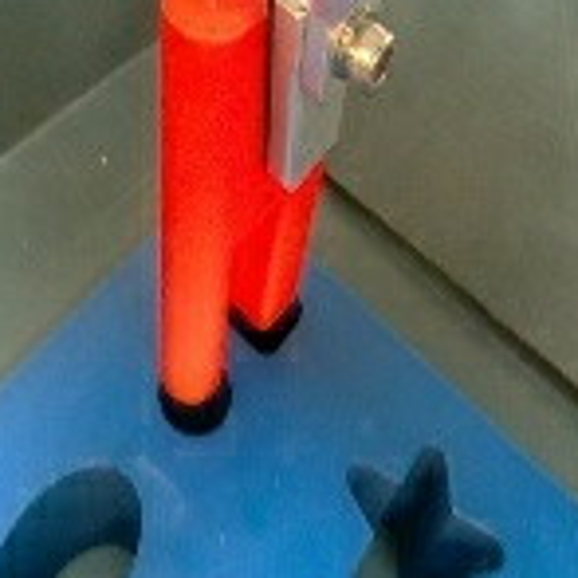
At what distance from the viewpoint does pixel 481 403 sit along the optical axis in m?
0.267

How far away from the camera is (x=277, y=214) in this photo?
17.1 centimetres

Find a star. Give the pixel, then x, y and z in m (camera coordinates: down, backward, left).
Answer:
[422, 520], at (0.056, -0.206, -0.042)

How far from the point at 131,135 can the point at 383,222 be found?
0.129 metres

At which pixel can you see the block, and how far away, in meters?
[245, 520], 0.175 meters

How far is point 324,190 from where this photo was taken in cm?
30.9

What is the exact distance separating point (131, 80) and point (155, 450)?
192mm

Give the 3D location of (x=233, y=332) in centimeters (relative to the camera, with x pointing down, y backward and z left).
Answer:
(1.0, -20.3, 1.8)

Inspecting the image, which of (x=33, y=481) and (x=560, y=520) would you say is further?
(x=560, y=520)

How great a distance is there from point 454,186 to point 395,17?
0.065 m

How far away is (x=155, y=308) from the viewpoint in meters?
0.202

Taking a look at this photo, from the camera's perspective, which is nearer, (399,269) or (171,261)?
(171,261)

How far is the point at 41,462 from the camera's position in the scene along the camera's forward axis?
171 millimetres

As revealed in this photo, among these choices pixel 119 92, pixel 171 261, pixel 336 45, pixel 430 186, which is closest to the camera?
pixel 336 45

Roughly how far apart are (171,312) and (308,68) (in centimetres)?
6.9

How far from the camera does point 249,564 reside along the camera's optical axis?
17.0 cm

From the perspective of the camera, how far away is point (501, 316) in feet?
0.910

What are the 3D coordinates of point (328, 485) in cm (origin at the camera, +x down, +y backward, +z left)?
(4.3, -18.5, -1.1)

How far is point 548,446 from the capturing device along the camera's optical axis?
0.263m
